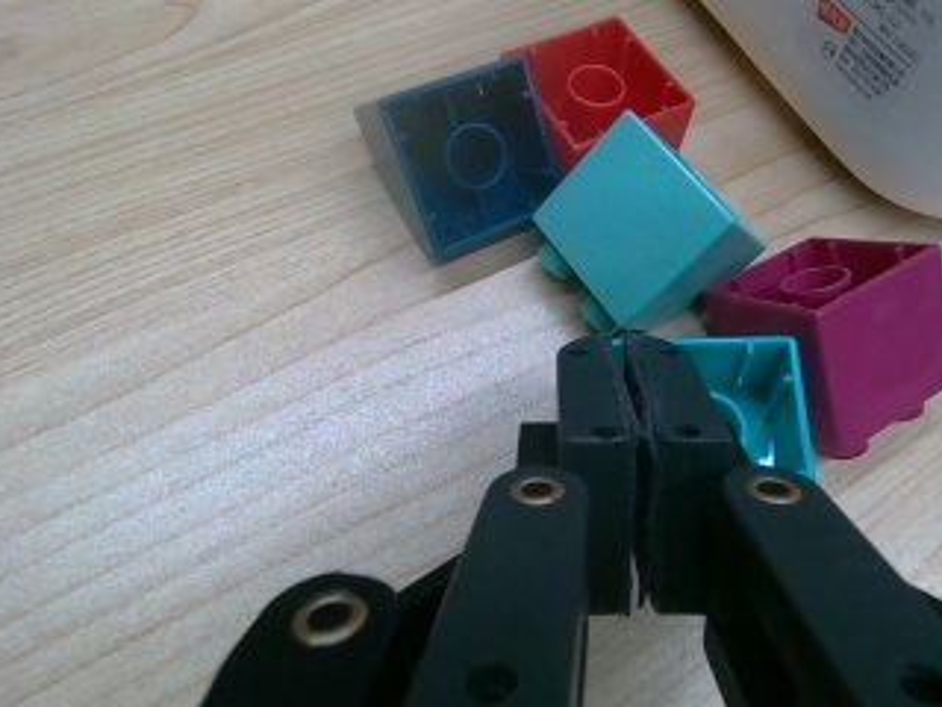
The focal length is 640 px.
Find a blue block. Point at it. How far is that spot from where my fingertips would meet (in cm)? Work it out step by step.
Where the fingertips would meet: at (608, 396), depth ≈ 11.4 cm
Blue block: at (460, 148), depth ≈ 12.9 cm
Ahead = object depth − fingertip depth = 12.9 − 11.4 = 1.5 cm
Right of the fingertips ≈ -2.8 cm
Down from the fingertips ≈ -4.9 cm
Straight-line distance = √(ahead² + right² + down²) = √(1.5² + (-2.8)² + (-4.9)²) = 5.8 cm
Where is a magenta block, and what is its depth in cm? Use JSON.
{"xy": [849, 296], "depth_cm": 10.9}
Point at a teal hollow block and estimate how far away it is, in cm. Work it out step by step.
Position in the image: (646, 234)
Opposite edges: (588, 287), (698, 177)
Size in pixels = √((698 − 588)² + (287 − 177)²) = 156 px
True size ≈ 2.9 cm
Distance = focal length × true size / size in pixels = 640 × 2.9 / 156 = 11.9 cm
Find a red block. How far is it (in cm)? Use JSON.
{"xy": [599, 75], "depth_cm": 14.2}
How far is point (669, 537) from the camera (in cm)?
7.8
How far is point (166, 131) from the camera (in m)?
0.149
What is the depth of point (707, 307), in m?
0.134
